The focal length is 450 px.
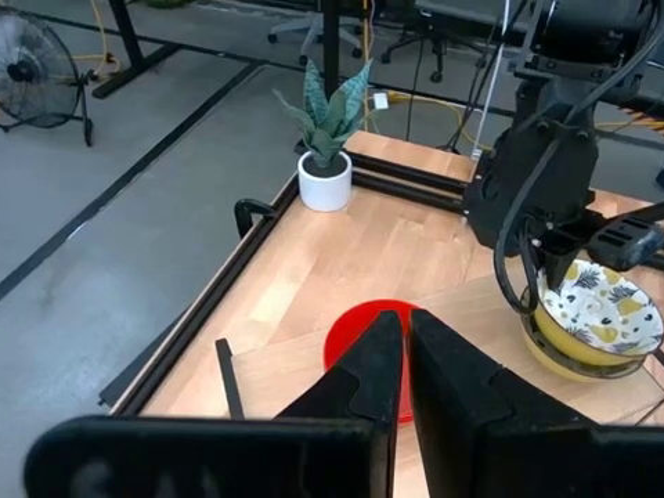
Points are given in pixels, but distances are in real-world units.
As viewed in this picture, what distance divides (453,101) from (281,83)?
112.9 centimetres

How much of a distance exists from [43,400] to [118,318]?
13.49 inches

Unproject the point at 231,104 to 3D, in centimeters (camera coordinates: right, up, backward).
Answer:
(-60.0, 86.8, -271.7)

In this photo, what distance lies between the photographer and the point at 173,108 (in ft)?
8.773

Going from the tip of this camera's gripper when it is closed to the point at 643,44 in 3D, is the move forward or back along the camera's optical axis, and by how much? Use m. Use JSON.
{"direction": "forward", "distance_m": 0.206}

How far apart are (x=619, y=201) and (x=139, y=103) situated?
8.768 feet

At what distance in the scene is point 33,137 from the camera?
8.062ft

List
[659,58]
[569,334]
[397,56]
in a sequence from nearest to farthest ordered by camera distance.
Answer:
[569,334] < [659,58] < [397,56]

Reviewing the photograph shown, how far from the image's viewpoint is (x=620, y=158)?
2.296 metres

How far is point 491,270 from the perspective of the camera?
0.734 m

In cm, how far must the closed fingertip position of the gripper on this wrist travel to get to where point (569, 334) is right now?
36.3

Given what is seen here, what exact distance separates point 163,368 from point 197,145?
6.643 feet

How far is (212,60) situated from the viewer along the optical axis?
311.1 centimetres

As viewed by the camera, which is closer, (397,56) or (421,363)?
(421,363)

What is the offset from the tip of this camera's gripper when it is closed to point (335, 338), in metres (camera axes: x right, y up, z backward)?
(-0.011, -0.066, -0.325)

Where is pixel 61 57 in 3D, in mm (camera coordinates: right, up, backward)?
(-1451, 1030, -2452)

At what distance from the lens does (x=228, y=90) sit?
2829mm

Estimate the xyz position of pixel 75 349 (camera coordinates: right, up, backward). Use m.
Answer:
(-0.891, -0.349, -1.578)

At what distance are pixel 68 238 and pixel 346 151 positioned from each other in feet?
5.027

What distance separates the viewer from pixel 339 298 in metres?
0.694

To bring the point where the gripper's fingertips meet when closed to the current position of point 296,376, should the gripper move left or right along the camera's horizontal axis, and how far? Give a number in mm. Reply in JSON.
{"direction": "left", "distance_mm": 51}

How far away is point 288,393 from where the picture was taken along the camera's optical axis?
1.463 ft

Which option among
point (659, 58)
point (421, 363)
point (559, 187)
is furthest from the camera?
point (659, 58)

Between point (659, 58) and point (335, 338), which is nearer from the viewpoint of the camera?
point (335, 338)

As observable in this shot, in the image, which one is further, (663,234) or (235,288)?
(235,288)

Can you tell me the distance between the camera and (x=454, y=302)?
52.4cm

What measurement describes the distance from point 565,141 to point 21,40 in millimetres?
2926
